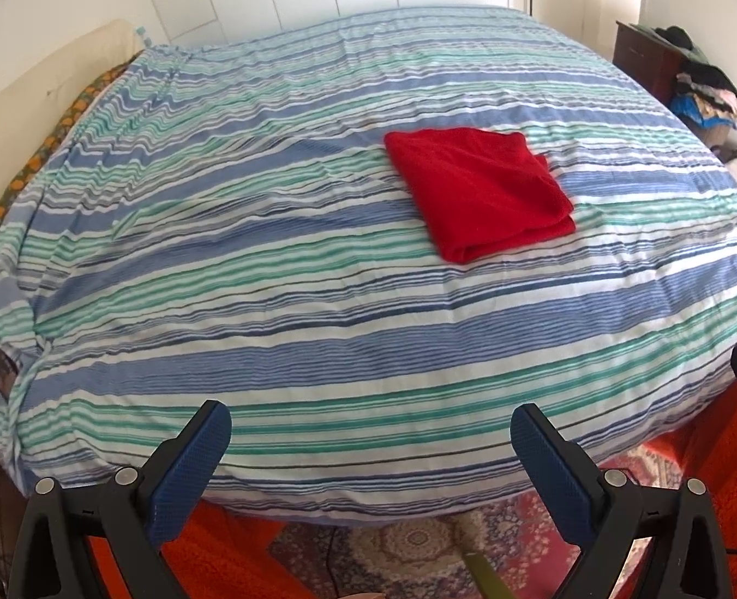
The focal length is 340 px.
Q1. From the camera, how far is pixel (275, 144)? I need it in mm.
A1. Approximately 551 millimeters.

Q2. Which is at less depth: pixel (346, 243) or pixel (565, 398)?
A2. The nearer one is pixel (565, 398).

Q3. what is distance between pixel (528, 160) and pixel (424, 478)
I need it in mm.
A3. Looks like 396 millimeters.

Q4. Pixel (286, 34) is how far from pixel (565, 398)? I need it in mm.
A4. About 1592 millimeters, straight-line.

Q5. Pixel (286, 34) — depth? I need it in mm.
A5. Looks like 1094 millimeters.

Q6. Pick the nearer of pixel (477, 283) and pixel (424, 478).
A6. Pixel (424, 478) sits closer.

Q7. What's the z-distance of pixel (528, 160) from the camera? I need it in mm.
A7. 382 millimeters from the camera.

